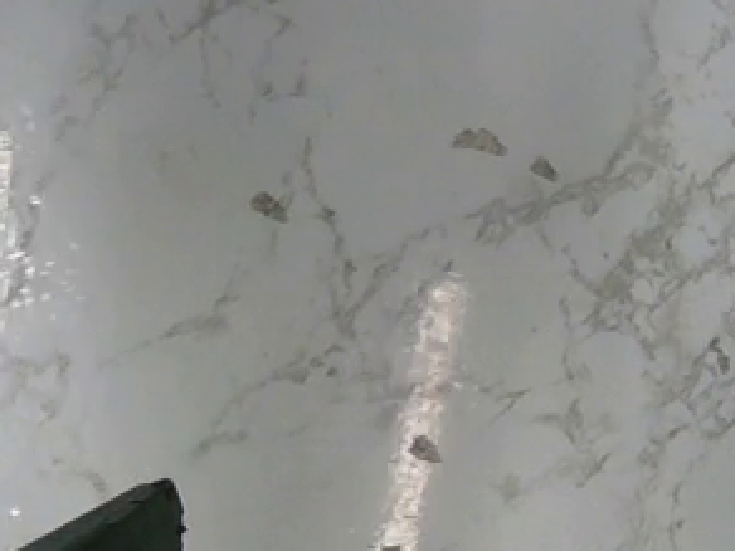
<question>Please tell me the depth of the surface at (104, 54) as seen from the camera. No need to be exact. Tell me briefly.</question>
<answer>The camera sees the surface at (104, 54) at a depth of 26cm.</answer>
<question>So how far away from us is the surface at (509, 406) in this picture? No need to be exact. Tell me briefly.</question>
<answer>The estimated depth of the surface at (509, 406) from the camera is 30cm.</answer>
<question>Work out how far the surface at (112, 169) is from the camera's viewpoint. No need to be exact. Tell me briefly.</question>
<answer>The distance from the camera to the surface at (112, 169) is 26cm.</answer>
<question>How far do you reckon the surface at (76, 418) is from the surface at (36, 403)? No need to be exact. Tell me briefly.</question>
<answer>A string stretched from the surface at (76, 418) to the surface at (36, 403) would measure 1cm.</answer>
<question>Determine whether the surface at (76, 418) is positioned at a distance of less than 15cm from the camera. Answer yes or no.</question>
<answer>No.</answer>
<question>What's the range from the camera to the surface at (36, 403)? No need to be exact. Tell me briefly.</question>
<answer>In camera coordinates, the surface at (36, 403) has a depth of 27cm.</answer>
